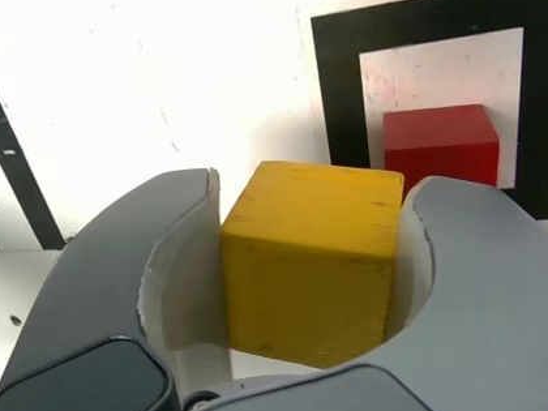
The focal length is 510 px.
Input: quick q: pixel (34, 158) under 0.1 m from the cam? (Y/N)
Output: N.
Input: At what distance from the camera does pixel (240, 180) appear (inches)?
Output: 10.4 in or so.
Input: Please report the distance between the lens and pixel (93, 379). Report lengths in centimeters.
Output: Estimated at 6.6 cm.
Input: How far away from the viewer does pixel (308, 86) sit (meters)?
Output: 0.233 m from the camera.
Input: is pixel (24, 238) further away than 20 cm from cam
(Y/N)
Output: Y.
